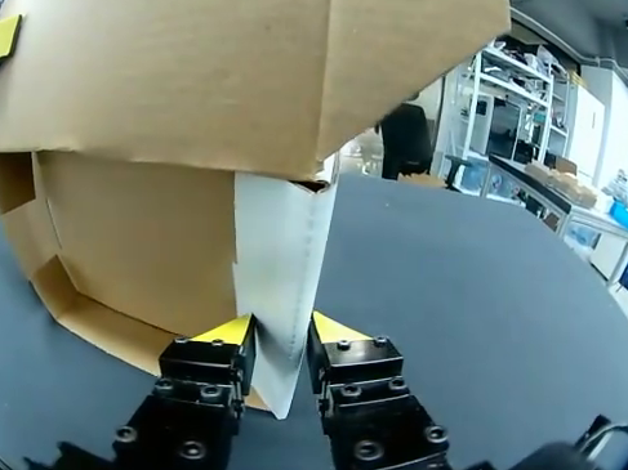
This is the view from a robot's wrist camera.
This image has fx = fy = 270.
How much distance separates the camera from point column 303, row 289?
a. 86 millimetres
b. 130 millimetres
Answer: a.
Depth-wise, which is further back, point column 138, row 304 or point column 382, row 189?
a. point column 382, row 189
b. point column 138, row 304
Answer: a.
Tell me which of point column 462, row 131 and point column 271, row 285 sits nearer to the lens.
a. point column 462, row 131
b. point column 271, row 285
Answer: b.
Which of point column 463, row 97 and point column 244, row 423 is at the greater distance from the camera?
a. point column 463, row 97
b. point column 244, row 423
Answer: a.
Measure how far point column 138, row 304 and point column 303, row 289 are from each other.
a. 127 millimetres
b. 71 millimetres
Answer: a.
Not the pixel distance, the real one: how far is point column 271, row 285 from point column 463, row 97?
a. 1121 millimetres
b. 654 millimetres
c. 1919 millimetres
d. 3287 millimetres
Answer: d.
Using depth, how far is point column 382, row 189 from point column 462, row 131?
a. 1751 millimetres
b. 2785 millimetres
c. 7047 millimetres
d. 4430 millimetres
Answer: b.
